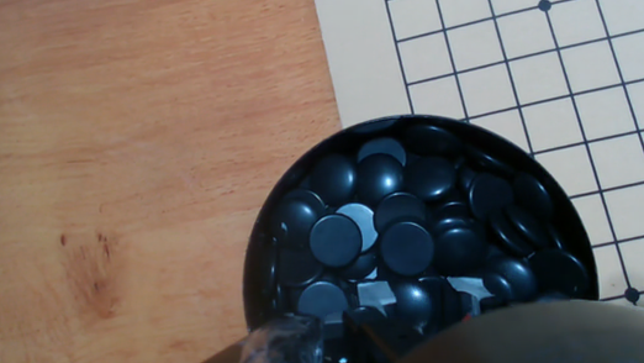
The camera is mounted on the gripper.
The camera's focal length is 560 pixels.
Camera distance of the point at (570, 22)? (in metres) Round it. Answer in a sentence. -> The camera sees the point at (570, 22) at a depth of 0.26 meters.
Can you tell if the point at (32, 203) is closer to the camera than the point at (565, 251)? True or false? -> false
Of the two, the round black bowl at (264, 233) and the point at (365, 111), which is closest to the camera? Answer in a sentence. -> Of the point at (365, 111) and the round black bowl at (264, 233), the one nearer the lens is the round black bowl at (264, 233).
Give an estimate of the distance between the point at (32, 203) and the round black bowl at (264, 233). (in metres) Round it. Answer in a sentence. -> The actual distance between the point at (32, 203) and the round black bowl at (264, 233) is close to 0.14 meters.
